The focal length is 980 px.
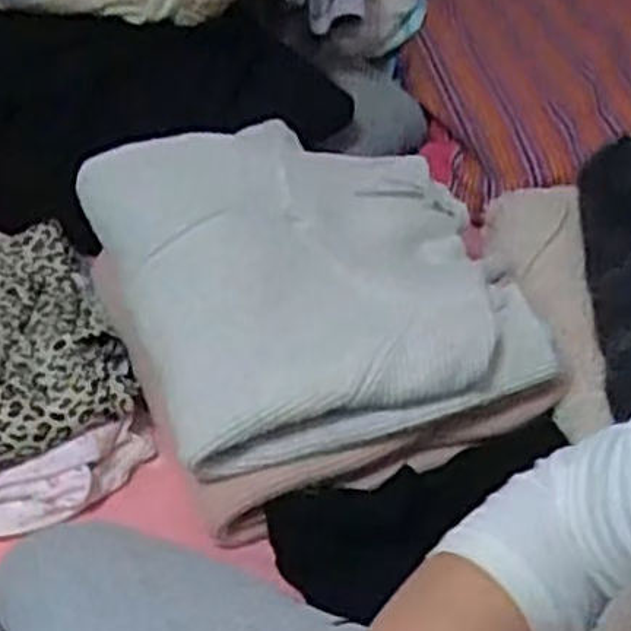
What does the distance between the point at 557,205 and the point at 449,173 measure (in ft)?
0.444

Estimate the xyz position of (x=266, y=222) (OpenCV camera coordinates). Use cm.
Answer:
(-3.7, -6.9, 75.6)

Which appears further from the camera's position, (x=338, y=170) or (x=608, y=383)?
(x=338, y=170)

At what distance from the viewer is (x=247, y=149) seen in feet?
2.705

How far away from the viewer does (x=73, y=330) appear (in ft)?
2.481

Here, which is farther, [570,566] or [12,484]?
[12,484]

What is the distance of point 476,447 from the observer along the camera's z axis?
0.717m

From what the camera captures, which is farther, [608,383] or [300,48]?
[300,48]

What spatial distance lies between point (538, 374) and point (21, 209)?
537 millimetres

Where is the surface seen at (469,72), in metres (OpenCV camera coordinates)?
(0.169, -0.264, 1.116)

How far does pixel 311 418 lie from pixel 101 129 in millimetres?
419

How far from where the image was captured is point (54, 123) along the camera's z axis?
93.4 cm

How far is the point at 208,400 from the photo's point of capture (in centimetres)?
64.2

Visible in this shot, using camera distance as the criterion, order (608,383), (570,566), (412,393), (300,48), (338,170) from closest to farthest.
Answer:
(570,566), (412,393), (608,383), (338,170), (300,48)

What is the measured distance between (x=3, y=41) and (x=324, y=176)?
0.323 metres

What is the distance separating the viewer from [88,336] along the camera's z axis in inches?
29.61

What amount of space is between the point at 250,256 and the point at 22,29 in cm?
34.9

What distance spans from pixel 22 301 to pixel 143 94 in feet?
0.809

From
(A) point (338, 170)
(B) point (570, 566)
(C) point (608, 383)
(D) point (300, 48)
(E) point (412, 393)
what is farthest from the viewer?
(D) point (300, 48)

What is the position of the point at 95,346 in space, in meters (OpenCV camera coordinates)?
(-0.167, 0.024, 0.746)

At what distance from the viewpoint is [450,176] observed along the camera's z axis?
0.985m

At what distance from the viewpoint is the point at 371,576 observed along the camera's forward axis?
27.09 inches

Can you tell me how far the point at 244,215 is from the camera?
29.64 inches
